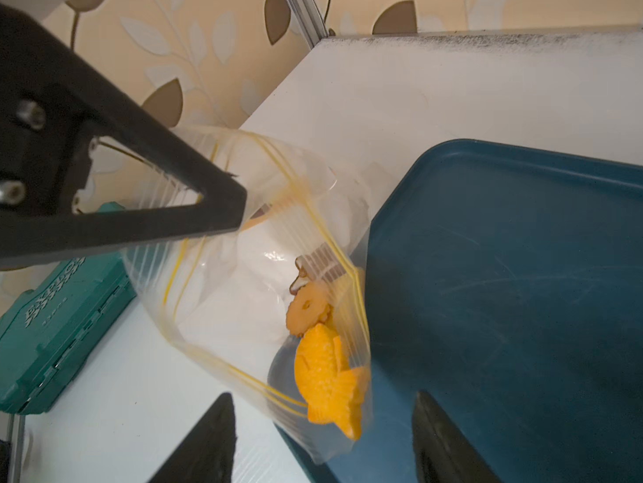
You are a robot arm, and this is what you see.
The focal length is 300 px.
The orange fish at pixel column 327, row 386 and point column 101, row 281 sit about 35.8 centimetres from each other.
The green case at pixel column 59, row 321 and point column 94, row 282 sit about 5.6 centimetres from each other.
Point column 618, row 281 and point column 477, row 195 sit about 9.8 centimetres from each other.
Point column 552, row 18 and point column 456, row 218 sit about 24.4 centimetres from each other.
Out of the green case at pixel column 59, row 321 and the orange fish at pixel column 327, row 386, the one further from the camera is the green case.
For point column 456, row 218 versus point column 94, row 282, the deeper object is point column 94, row 282.
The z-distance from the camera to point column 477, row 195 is 23.6 centimetres.
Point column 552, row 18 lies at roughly 30.5 centimetres from the camera.
